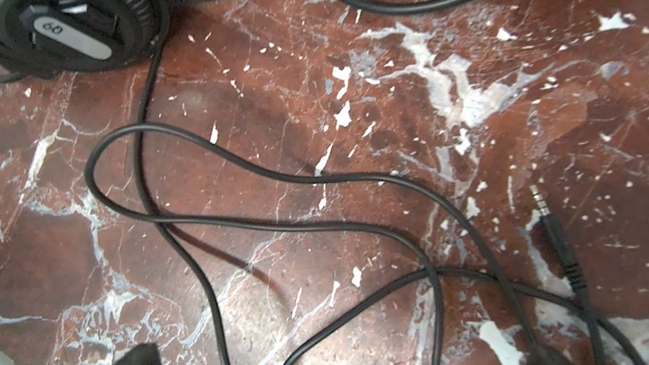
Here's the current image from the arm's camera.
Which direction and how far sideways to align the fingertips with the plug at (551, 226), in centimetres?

Right: 9.9 centimetres

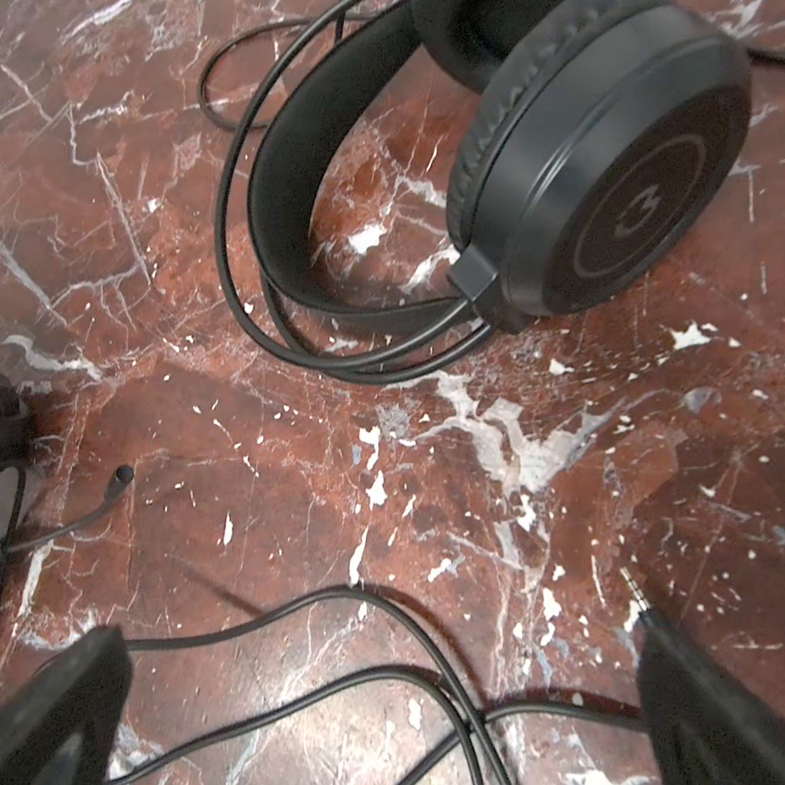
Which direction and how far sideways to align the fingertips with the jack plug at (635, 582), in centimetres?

Right: 9.6 centimetres

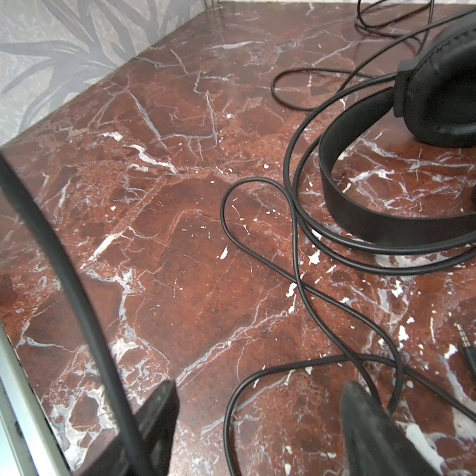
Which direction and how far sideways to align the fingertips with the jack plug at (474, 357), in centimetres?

Right: 13.4 centimetres

